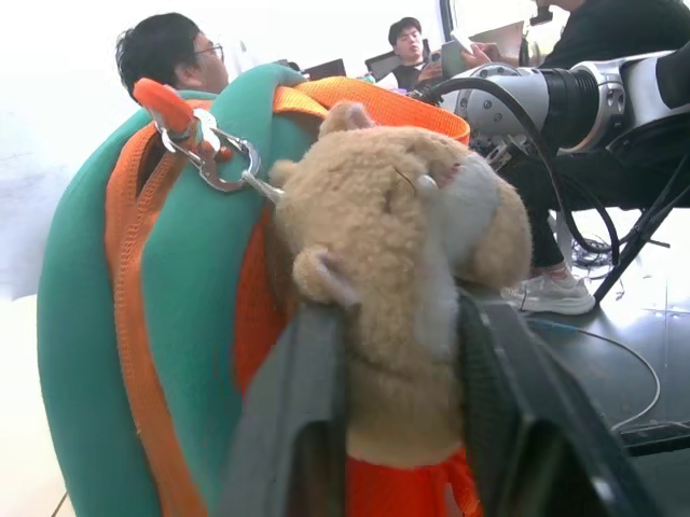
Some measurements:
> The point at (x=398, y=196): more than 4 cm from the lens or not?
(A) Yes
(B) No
A
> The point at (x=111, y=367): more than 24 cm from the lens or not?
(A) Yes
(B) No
B
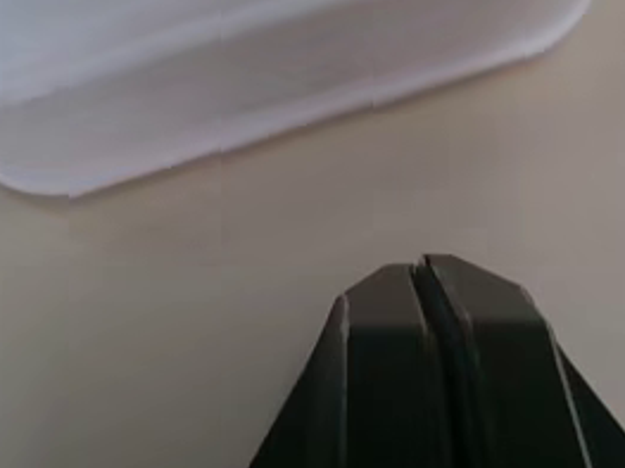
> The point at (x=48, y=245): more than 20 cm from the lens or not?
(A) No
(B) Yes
A
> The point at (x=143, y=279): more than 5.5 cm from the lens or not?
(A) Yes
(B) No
A
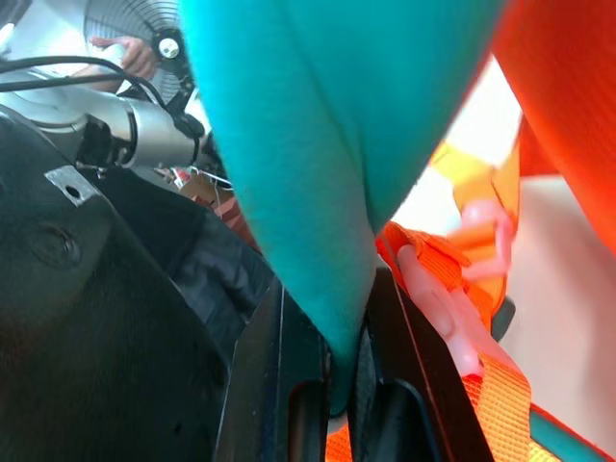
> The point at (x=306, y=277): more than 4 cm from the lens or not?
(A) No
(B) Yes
B
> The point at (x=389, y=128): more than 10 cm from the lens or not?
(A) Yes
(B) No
B
